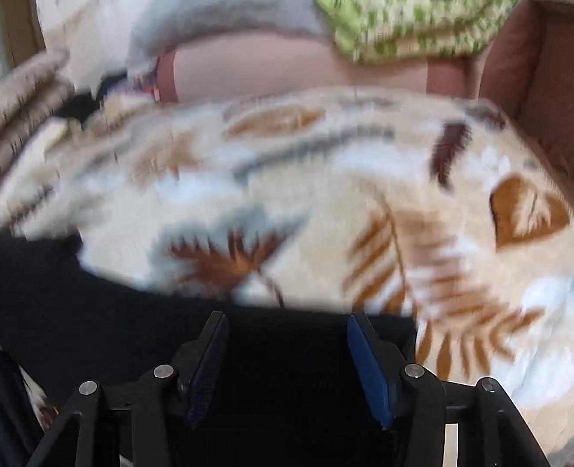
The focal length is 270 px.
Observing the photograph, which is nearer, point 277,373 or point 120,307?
point 277,373

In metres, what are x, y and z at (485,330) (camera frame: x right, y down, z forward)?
(0.132, 0.061, 0.134)

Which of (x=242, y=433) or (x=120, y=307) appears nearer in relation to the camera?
(x=242, y=433)

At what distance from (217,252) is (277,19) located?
1.823ft

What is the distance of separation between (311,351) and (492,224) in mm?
205

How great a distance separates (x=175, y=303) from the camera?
0.163 m

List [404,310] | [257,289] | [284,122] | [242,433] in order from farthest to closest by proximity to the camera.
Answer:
[284,122] > [257,289] > [404,310] > [242,433]

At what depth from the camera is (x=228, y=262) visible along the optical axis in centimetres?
20.4

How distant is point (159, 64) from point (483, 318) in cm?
86.2

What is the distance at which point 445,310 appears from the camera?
151mm

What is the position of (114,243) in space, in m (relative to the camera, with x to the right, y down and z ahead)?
(-0.176, 0.007, 0.235)

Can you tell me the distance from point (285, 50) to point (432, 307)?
1.921 feet

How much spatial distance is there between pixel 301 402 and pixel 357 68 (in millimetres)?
595

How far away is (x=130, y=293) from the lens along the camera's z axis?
170 mm

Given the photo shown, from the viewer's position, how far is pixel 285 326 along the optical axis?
0.146m

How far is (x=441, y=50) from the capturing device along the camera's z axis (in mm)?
397

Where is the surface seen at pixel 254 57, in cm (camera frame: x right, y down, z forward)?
(-7.3, -41.1, 52.9)

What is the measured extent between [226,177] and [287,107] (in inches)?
9.40

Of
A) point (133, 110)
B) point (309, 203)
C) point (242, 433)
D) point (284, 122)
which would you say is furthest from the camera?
point (133, 110)

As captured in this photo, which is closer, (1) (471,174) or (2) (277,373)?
(2) (277,373)

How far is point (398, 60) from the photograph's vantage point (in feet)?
1.484

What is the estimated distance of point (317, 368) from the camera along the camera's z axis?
0.415ft

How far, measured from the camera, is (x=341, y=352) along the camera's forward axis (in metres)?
0.132
